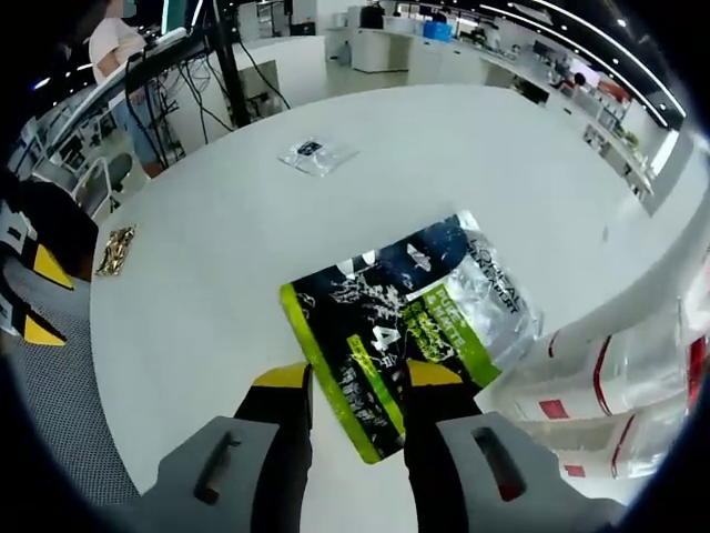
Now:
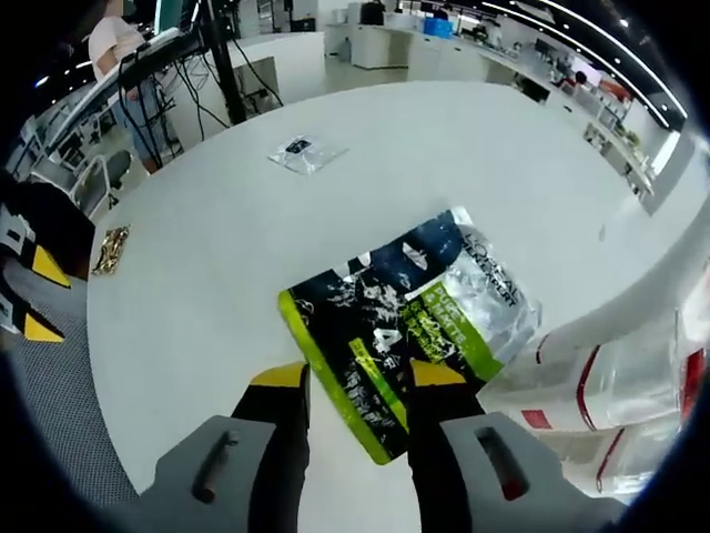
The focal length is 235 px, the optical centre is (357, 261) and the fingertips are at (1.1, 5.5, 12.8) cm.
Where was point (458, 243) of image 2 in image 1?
[463, 248]
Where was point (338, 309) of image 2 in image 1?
[339, 305]
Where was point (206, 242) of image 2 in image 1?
[214, 243]
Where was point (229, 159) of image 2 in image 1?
[234, 161]
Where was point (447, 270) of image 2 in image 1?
[450, 273]
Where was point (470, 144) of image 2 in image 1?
[474, 149]
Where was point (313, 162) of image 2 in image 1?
[325, 164]
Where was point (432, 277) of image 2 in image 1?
[434, 279]
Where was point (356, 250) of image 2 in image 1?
[361, 249]
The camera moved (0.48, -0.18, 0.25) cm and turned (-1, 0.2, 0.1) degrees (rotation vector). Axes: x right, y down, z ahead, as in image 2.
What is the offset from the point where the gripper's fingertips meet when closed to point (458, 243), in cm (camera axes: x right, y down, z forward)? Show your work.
Same point in image 1: (463, 248)
Lens distortion: small
Corrected for the turn = (463, 248) rotated by (1, -0.2, -0.1) degrees = (462, 244)
Disparity in x = 462 - 458 = 4 px, too small to triangulate
Estimated depth ≈ 16.5 cm
Right of the camera ≈ 7.6 cm
Down from the camera ≈ -1.3 cm
From the fingertips = (right, down, depth) - fingertips = (7.6, -1.3, 16.5) - (1.1, 5.5, 12.8) = (6.5, -6.8, 3.7) cm
Between the fingers? no
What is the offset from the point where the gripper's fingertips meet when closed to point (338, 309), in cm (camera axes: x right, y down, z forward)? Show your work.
Same point in image 1: (339, 305)
Lens distortion: small
Corrected for the turn = (339, 305) rotated by (1, -0.2, -0.1) degrees = (338, 301)
Disparity in y = 301 - 309 = -8 px, too small to triangulate
Estimated depth ≈ 13.8 cm
Right of the camera = (x - centre x) * depth / focal length = (338 - 357) * 13.8 / 235 = -1.1 cm
Down from the camera = (y - centre y) * depth / focal length = (309 - 261) * 13.8 / 235 = 2.8 cm
From the fingertips = (right, down, depth) - fingertips = (-1.1, 2.8, 13.8) - (1.1, 5.5, 12.8) = (-2.2, -2.7, 1.0) cm
Between the fingers? no
